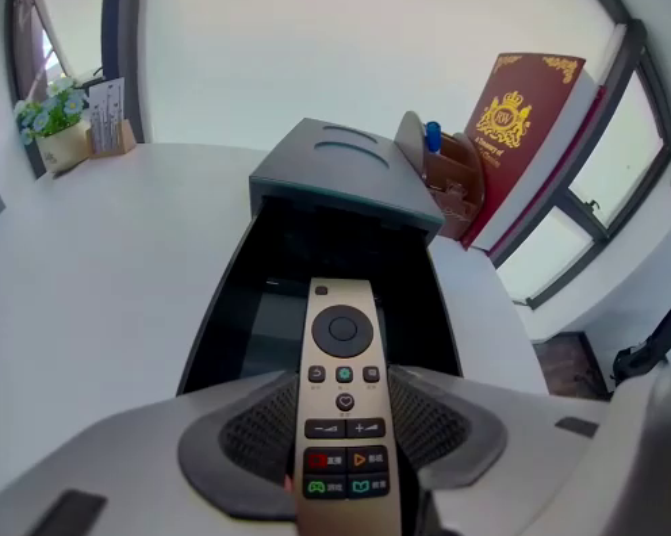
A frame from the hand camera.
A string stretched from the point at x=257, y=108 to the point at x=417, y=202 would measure 317 mm.
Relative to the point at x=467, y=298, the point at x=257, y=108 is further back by 88 mm.
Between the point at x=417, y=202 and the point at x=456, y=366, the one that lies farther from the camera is the point at x=417, y=202.
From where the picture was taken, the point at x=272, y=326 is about 143 mm away.
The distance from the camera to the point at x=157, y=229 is 161 mm.
